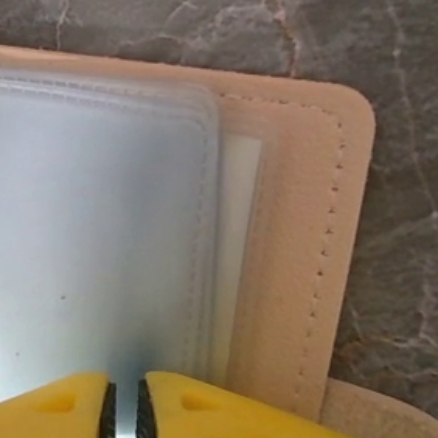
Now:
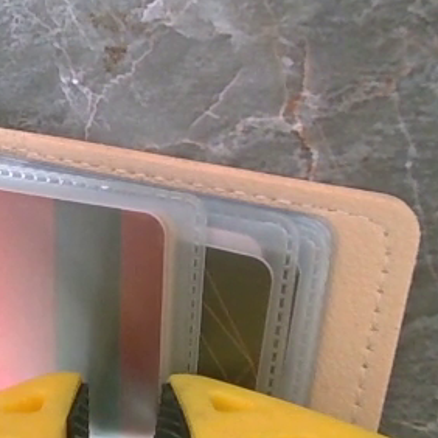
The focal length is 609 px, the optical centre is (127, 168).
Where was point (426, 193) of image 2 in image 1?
[414, 84]
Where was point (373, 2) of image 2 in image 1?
out of view
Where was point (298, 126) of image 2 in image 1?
[281, 14]
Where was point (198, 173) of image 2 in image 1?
[174, 70]
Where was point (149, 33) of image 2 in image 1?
out of view
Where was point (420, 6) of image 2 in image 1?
out of view
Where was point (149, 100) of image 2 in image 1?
out of view
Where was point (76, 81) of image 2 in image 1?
out of view
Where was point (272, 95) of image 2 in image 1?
out of view
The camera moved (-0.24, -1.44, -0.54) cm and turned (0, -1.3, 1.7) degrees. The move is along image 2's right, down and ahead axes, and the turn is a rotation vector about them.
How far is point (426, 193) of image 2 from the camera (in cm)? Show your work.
Match in image 1: (414, 84)
Lens distortion: small
Without the rotation = (414, 84) rotated by (0, 1.3, -1.7) degrees = (428, 74)
Parallax in y = 74 − 193 = -119 px
Pixels from centre = 74 − 168 = -94 px
Depth = (focal length × move down − pixels from centre × move ahead) ÷ parallax = (609 × (-1.44) − (-94) × (-0.54)) ÷ (-119) = (-876.96 − 50.76) ÷ (-119) = -927.72 ÷ (-119) = 7.8 cm
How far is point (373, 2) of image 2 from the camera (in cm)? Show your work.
Match in image 1: out of view, so can't triangulate
Estimated depth ≈ 7.4 cm
